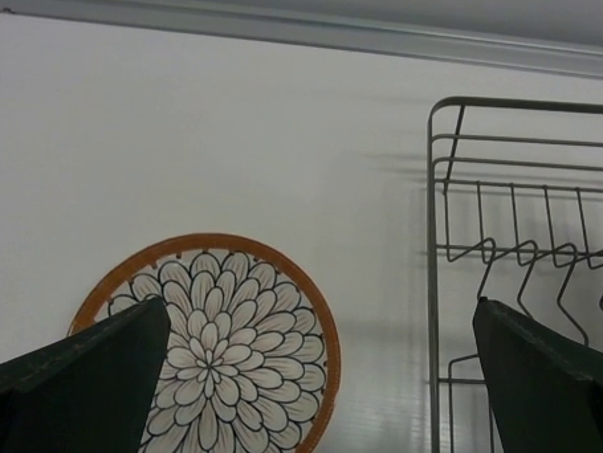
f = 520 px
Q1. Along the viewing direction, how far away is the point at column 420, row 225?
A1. 45.6 cm

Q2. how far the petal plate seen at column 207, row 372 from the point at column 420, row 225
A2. 21.9 cm

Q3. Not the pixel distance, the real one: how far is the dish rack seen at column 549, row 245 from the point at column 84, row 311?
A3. 39.0 cm

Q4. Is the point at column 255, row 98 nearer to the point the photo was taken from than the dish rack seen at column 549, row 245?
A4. no

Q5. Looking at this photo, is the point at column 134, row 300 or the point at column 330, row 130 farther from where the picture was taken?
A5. the point at column 330, row 130

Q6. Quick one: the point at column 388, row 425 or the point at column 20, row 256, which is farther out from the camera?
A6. the point at column 20, row 256

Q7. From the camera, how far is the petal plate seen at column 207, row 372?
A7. 40.7 cm

